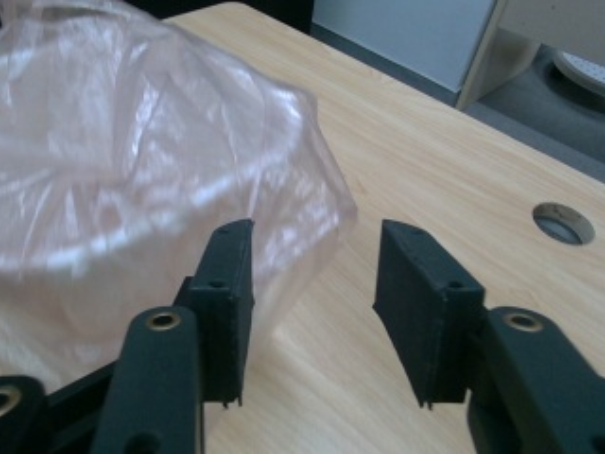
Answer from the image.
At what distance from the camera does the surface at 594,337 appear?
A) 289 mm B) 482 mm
A
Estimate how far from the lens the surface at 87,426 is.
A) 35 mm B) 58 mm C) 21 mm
B
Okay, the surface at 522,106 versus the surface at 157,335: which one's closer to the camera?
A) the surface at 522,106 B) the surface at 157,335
B
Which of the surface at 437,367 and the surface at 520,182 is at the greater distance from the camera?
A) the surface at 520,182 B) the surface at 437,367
A
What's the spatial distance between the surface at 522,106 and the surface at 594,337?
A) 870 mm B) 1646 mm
B
